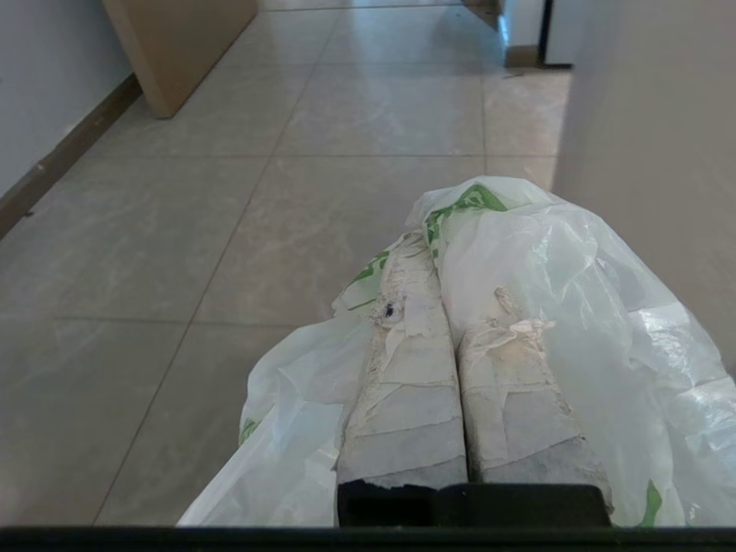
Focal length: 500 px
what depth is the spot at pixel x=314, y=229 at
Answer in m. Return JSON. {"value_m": 1.211}
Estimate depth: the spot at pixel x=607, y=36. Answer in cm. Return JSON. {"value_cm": 44.3}
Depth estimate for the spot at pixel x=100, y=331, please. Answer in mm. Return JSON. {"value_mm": 1052}
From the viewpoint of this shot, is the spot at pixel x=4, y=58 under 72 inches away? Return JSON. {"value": true}
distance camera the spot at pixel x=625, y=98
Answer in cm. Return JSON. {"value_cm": 39.3}
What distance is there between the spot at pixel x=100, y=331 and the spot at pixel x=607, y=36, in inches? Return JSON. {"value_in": 40.8}
